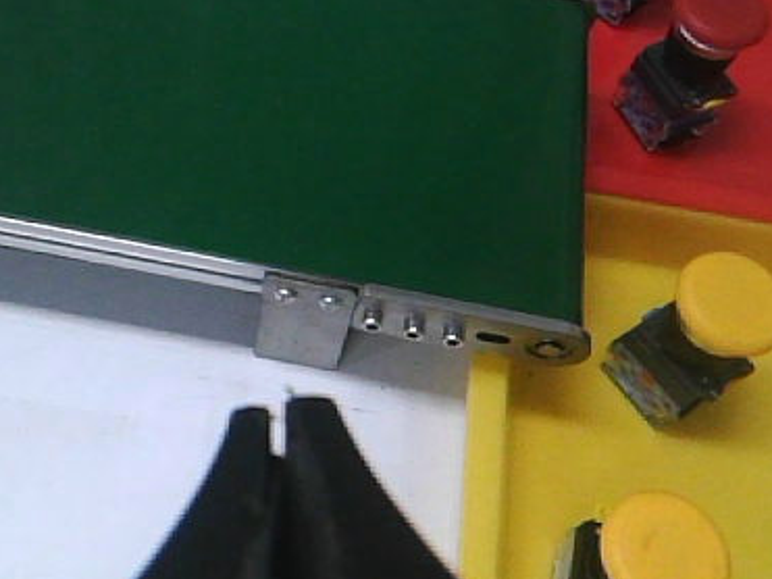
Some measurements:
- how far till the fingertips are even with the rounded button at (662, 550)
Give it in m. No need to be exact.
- 0.15 m ahead.
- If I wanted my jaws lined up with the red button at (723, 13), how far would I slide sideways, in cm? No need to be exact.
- From here, 17 cm to the right.
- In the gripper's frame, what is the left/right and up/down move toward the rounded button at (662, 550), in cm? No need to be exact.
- Move the gripper 11 cm to the right and 13 cm down.
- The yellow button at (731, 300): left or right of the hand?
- The answer is right.
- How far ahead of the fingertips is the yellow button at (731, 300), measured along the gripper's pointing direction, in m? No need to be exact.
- 0.22 m more.
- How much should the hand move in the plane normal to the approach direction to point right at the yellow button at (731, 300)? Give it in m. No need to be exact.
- In gripper coordinates, pointing the fingers straight at the yellow button at (731, 300) calls for a shift of 0.15 m to the right and 0.08 m down.
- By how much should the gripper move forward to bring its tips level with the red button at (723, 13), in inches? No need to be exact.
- Around 13 in to go.
